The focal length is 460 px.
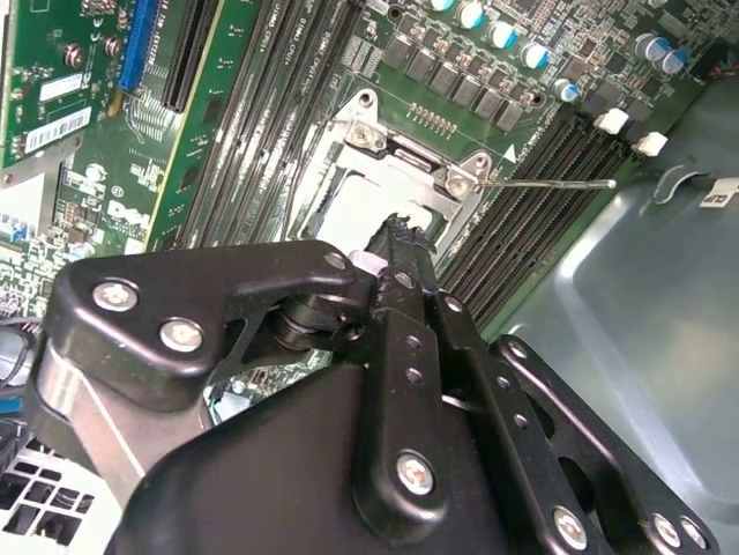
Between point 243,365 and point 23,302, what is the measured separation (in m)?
0.21

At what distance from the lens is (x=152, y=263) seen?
79mm

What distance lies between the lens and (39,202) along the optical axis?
20.1cm

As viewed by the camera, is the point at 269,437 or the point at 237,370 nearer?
the point at 269,437

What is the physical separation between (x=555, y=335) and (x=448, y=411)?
138 millimetres

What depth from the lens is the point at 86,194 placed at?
0.21m

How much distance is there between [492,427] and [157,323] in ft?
0.19

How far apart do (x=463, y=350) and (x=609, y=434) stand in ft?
0.12

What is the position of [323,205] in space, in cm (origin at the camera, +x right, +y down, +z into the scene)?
(-1.9, -3.1, 20.5)

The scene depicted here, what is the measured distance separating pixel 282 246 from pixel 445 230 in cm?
11.8

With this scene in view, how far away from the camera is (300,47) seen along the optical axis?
17.2cm

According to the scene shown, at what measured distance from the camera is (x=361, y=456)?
0.07m

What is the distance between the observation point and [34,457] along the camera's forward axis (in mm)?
258

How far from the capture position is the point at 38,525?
236 millimetres

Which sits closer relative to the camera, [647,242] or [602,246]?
[647,242]

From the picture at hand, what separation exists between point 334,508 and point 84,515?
0.26 meters

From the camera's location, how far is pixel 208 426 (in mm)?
70

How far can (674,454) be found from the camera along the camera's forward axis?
139 mm

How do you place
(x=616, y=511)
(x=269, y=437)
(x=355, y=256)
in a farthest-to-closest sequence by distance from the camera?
(x=355, y=256) → (x=616, y=511) → (x=269, y=437)

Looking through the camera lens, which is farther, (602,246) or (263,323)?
(602,246)

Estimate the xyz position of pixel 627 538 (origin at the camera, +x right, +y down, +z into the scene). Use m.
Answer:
(0.046, 0.046, 0.080)

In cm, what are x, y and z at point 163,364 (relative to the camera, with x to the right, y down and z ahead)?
(-2.8, 1.2, 6.3)

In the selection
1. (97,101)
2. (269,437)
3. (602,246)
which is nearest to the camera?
(269,437)
